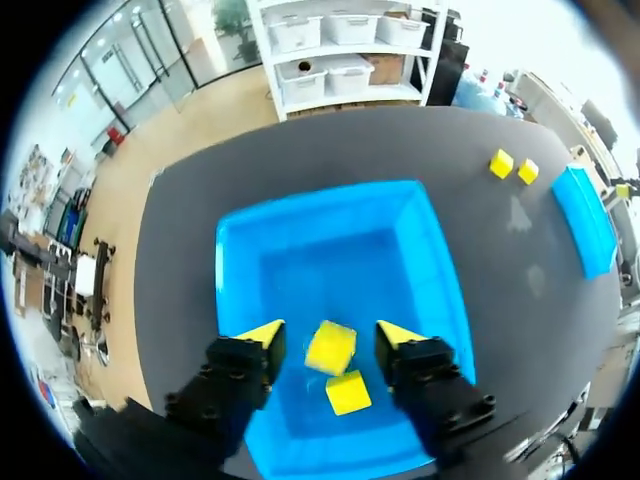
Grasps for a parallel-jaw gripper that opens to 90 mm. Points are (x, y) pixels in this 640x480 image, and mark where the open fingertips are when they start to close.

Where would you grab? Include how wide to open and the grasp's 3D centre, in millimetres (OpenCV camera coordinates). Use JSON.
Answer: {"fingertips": [[303, 334], [363, 354]], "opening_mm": 51, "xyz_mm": [3, 81, 155]}

